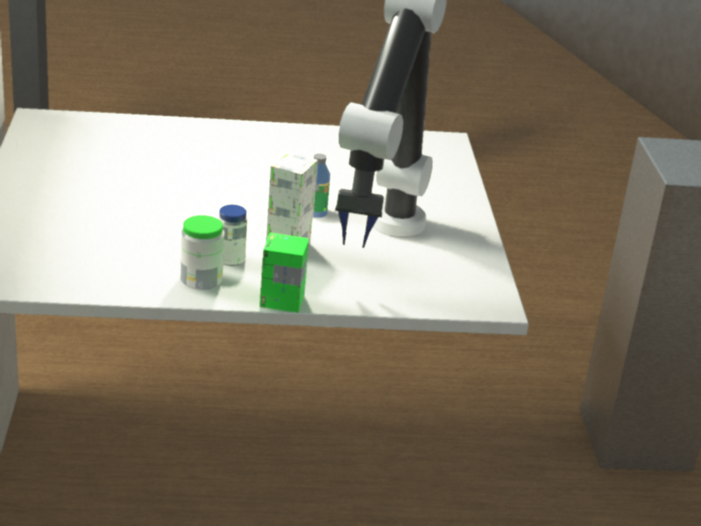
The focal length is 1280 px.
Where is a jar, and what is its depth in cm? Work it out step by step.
Location: (234, 233)
Edges: (232, 204), (232, 265)
Apparent span = 265 − 204 = 61 px
Physical span ≈ 12.6 cm
Distance from the camera = focal length × physical span ÷ apparent span = 1280 × 12.6 ÷ 61 = 264.4 cm
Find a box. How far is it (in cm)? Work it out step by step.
Location: (284, 273)
Edges: (280, 309), (286, 236)
Apparent span = √((286 − 280)² + (309 − 236)²) = 73 px
Physical span ≈ 14.6 cm
Distance from the camera = focal length × physical span ÷ apparent span = 1280 × 14.6 ÷ 73 = 256.0 cm
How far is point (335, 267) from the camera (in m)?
2.693
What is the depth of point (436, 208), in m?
2.971
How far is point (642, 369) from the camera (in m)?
3.445
